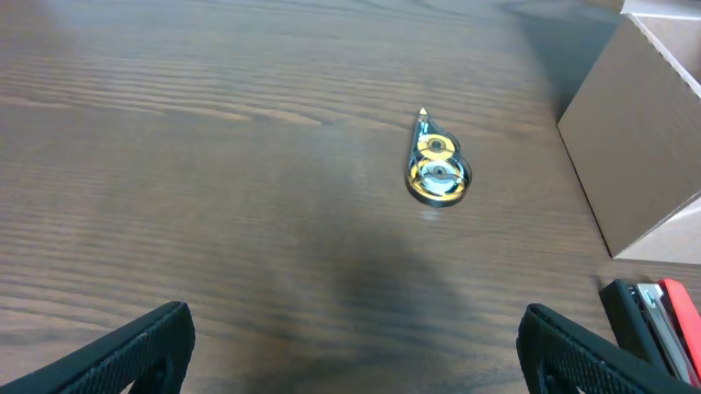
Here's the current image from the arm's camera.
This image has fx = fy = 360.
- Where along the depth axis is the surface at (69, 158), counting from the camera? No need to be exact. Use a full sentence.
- The camera is separated from the surface at (69, 158) by 27 centimeters.
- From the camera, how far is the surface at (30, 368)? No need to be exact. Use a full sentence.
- The estimated depth of the surface at (30, 368) from the camera is 18 centimeters.
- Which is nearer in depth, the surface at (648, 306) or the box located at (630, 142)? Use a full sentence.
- Of the surface at (648, 306) and the box located at (630, 142), the camera is closer to the surface at (648, 306).
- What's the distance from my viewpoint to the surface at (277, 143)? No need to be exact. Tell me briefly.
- The surface at (277, 143) sits 29 centimeters from the camera.
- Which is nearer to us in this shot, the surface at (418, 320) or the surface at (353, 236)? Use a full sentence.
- Of the surface at (418, 320) and the surface at (353, 236), the shallower in depth is the surface at (418, 320).
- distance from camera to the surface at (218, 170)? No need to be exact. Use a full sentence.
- In camera coordinates, the surface at (218, 170) has a depth of 27 centimeters.
